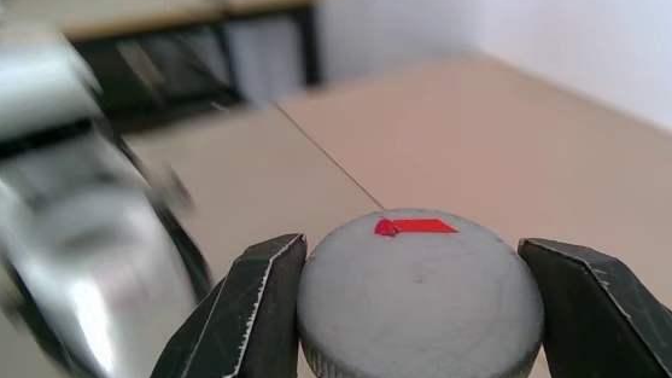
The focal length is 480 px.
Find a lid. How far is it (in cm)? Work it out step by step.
Pixel: (420, 310)
Endpoints: (297, 304), (541, 331)
Apparent span = sqrt((541 - 297)**2 + (331 - 304)**2) = 245 px
Real span ~ 4.3 cm
Depth = focal length * real span / apparent span = 480 * 4.3 / 245 = 8.4 cm
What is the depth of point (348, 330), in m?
0.081
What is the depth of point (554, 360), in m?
0.084
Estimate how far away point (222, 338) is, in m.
0.062
